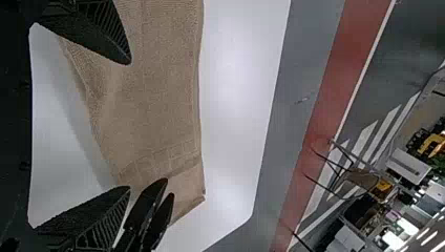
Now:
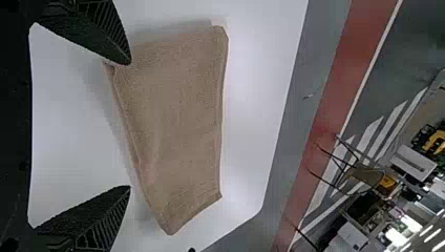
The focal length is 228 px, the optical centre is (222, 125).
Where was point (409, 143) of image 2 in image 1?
[404, 147]
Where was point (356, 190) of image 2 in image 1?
[352, 194]
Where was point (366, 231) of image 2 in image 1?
[363, 235]
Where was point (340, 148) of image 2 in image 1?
[335, 152]
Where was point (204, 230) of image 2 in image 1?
[191, 236]
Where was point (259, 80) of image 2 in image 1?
[242, 83]
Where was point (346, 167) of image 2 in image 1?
[341, 171]
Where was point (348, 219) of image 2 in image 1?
[345, 223]
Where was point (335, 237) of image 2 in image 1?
[332, 242]
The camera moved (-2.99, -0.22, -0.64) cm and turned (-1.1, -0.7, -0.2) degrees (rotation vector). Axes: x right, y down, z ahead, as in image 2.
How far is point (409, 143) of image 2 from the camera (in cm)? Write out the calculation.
In image 1: (404, 147)
Lens distortion: small
With the camera's turn undone = (404, 147) rotated by (1.1, 0.7, 0.2) degrees = (408, 143)
Disparity in x = 408 - 409 = -1 px, too small to triangulate
Depth by eye ~ 756.7 cm
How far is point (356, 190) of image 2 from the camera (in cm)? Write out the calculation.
In image 1: (352, 194)
Lens distortion: small
With the camera's turn undone = (352, 194) rotated by (1.1, 0.7, 0.2) degrees = (355, 190)
Disparity in x = 355 - 356 = -1 px, too small to triangulate
Depth by eye ~ 675.3 cm
